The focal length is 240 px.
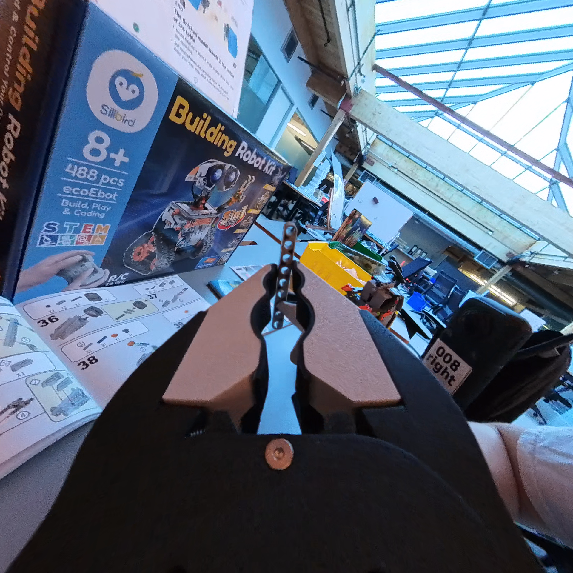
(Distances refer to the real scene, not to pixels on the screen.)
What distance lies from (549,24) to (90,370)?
277.50 inches

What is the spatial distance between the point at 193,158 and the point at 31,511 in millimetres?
271

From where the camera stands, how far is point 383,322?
0.461 m

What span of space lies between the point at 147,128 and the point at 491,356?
12.13 inches

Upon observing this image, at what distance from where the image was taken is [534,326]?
3.161 metres

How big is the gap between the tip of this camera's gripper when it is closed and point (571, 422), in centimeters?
571.6

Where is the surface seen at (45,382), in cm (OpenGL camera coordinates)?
(-16.0, -6.4, -16.0)

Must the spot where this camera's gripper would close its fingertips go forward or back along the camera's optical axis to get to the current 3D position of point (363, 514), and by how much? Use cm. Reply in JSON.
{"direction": "back", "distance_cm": 11.1}

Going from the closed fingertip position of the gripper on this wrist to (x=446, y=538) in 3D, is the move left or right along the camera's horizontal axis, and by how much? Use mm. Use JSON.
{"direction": "right", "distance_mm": 27}

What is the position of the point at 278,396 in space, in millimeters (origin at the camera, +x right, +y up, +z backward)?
(-10, -133, -292)

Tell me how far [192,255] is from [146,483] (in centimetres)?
34.6

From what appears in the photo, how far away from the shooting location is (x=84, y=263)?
0.225 meters

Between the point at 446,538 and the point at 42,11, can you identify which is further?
the point at 42,11

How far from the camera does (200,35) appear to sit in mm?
298

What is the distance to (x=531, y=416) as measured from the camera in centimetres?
385.6

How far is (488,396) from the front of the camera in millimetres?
914

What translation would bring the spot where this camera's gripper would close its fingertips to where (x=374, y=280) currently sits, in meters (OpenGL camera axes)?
(0.174, -0.003, -0.321)

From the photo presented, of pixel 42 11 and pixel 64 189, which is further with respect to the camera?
pixel 64 189

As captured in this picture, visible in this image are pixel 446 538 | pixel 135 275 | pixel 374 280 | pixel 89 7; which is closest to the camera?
pixel 446 538

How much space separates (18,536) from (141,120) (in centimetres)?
25.3

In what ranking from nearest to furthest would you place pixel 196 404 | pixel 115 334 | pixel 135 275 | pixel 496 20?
pixel 196 404 → pixel 115 334 → pixel 135 275 → pixel 496 20

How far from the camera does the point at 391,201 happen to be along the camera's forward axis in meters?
3.762

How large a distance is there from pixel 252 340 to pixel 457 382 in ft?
0.637

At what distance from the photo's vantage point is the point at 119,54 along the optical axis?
140mm

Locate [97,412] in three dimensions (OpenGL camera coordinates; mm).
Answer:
(-134, -89, -170)

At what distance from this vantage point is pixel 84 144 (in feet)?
0.519
